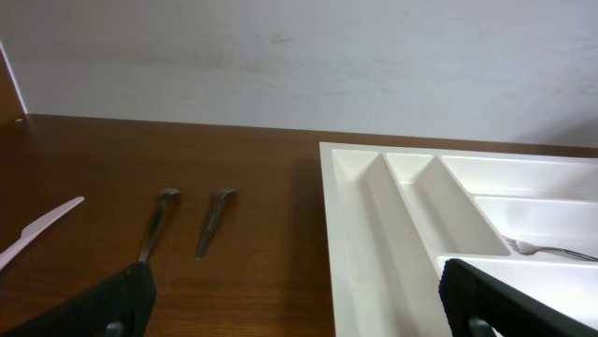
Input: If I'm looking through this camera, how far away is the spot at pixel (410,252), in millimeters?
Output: Looks like 308 mm.
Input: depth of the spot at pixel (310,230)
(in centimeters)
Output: Roughly 36.8 cm from the viewpoint.
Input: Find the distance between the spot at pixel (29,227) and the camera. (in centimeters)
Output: 34.1 cm or so.
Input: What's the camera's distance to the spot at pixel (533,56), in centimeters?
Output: Maybe 55.8 cm.
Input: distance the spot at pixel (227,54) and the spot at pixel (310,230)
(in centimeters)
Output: About 37.3 cm, straight-line.
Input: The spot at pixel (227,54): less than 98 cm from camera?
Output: Yes.
